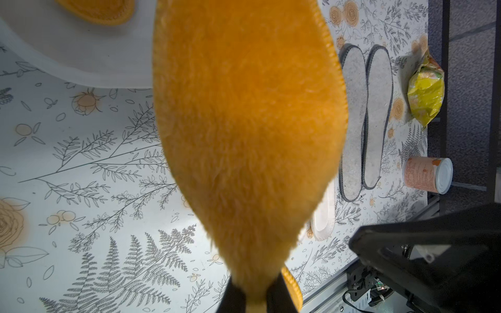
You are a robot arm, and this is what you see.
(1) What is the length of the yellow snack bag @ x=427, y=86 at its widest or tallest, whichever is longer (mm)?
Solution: 143 millimetres
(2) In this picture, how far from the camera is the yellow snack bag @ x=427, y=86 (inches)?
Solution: 13.9 inches
